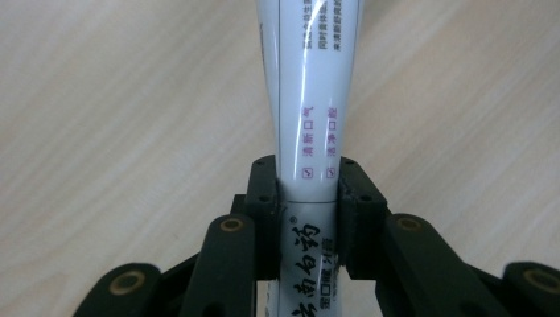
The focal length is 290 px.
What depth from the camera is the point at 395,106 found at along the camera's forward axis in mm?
158

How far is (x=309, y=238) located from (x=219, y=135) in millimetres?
95

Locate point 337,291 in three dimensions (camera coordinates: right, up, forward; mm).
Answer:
(18, -41, 87)

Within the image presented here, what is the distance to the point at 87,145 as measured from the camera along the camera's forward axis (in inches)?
6.49

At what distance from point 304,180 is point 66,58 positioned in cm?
17.0

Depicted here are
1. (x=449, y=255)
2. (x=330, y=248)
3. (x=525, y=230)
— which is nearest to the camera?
(x=449, y=255)

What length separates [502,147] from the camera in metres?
0.15

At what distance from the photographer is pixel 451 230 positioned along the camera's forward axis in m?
0.15

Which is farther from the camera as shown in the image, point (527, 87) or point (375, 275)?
point (527, 87)

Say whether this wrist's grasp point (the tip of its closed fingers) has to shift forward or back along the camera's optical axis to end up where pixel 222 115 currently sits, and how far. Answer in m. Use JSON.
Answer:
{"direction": "forward", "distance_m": 0.048}

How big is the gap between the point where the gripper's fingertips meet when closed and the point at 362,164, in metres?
0.06

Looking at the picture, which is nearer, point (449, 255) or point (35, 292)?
point (449, 255)

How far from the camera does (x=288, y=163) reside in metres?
0.09

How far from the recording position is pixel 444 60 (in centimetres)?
15.8

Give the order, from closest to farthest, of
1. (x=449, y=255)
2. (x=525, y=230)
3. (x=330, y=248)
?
(x=449, y=255) → (x=330, y=248) → (x=525, y=230)

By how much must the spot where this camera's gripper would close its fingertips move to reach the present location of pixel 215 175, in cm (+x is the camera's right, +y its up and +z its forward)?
(-4.5, -0.2, 4.7)

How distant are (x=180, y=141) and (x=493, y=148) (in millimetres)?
173

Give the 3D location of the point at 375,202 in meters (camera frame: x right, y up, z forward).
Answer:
(0.024, -0.011, 0.072)

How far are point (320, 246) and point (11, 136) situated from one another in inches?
7.62

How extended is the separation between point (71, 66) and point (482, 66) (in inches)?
9.23

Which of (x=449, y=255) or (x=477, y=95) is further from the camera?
(x=477, y=95)

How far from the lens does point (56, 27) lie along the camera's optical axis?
0.555 ft

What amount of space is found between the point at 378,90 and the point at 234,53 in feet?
0.27

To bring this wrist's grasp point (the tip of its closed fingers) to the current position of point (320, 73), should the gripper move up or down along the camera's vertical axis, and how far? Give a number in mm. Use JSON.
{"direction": "up", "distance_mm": 31}

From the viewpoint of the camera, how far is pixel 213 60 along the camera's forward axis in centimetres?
16.3

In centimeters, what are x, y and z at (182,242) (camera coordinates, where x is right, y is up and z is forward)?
(-5.4, -4.7, 16.0)

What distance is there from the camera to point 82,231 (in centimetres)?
16.3
